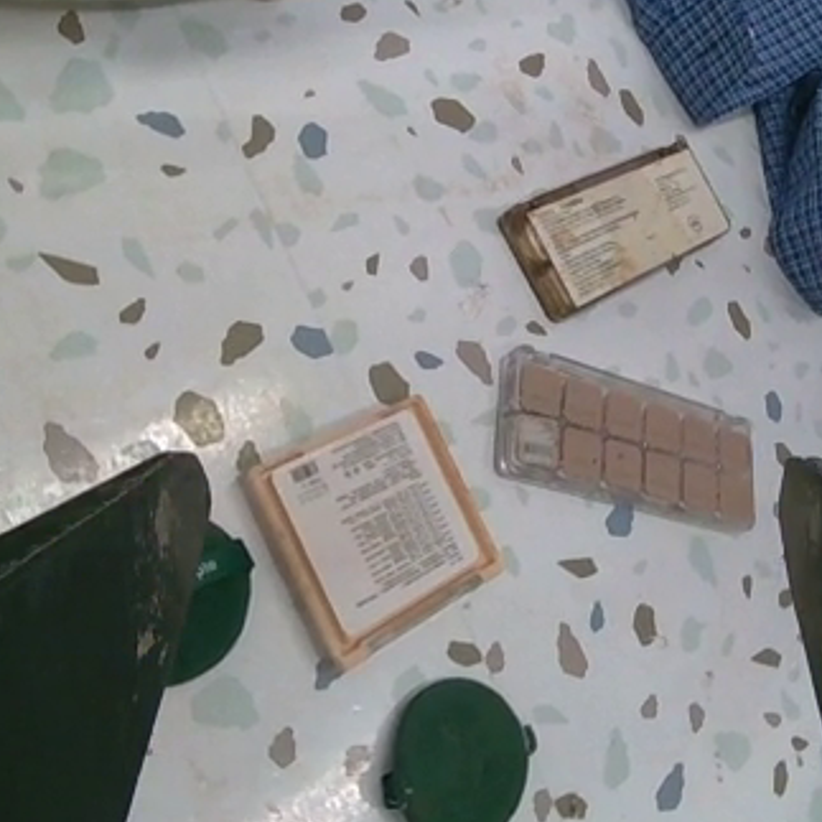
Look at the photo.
To hold on to the palette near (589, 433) with a single half-width crop, which side should I cut away, right or left?
A: left
B: right
-> A: left
In an unmirrored copy of the camera image, which side of the palette would the green disc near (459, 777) appear on: left or right?
A: right
B: left
-> B: left
Which of the green disc or the palette sits with a smaller gap to the image's upper border?
A: the palette
B: the green disc
-> A: the palette
